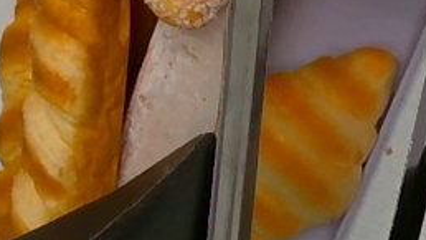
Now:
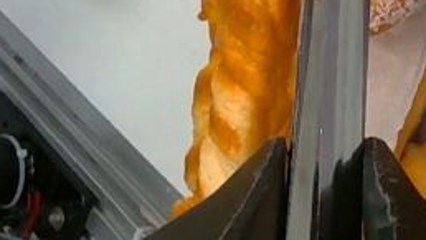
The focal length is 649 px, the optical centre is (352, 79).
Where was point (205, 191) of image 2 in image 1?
[37, 151]
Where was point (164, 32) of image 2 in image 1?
out of view
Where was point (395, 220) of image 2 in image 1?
on the gripper
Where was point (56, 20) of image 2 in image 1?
out of view
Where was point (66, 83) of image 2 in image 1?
out of view
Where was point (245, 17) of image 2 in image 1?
out of view
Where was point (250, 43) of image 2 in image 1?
out of view
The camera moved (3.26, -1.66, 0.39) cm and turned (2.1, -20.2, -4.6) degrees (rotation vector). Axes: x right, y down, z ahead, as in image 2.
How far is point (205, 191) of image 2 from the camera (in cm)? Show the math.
Same point in image 1: (37, 151)
Lens distortion: small
Corrected for the turn = (37, 151) rotated by (-2.1, 20.2, 4.6) degrees = (281, 153)
Shift in x = 281 - 205 = 76 px
Pixels from centre = 281 - 352 = -71 px
Depth = (focal length * move right - pixels from centre * move ahead) / shift = (649 * 3.26 - (-71) * 0.39) / 76 = (2115.74 - (-27.69)) / 76 = 2143.43 / 76 = 28.2 cm
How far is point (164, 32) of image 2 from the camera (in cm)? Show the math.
Same point in image 1: out of view, so can't triangulate
Depth by eye ≈ 50.0 cm
